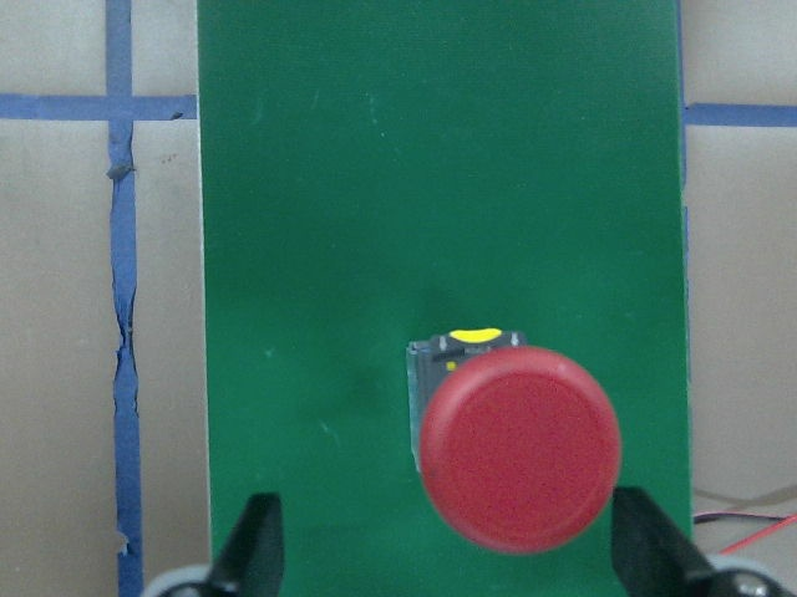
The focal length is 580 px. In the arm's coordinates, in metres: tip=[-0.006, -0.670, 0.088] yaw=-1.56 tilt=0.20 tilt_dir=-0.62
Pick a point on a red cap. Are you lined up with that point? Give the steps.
Red cap: at (519, 449)
Going straight down, the gripper lands at: (443, 506)
Offset right in the image ≈ 0.014 m
Offset up in the image ≈ 0.021 m
Image right, in the arm's axes = (cos(yaw), sin(yaw)) = (cos(-1.56), sin(-1.56)) = (0.011, -1.000)
Image up, in the arm's axes = (-sin(yaw), cos(yaw)) = (1.000, 0.011)
Move = offset right × image right + offset up × image up = 0.014 × (0.011, -1.000) + 0.021 × (1.000, 0.011) = (0.021, -0.014) m
Target = tip + move = (-0.006, -0.670) + (0.021, -0.014) = (0.015, -0.684) m
Length of the move = √(0.021² + (-0.014)²) = 0.025 m
Lined up (within 0.02 m)? 0.025 ≥ 0.02, so no
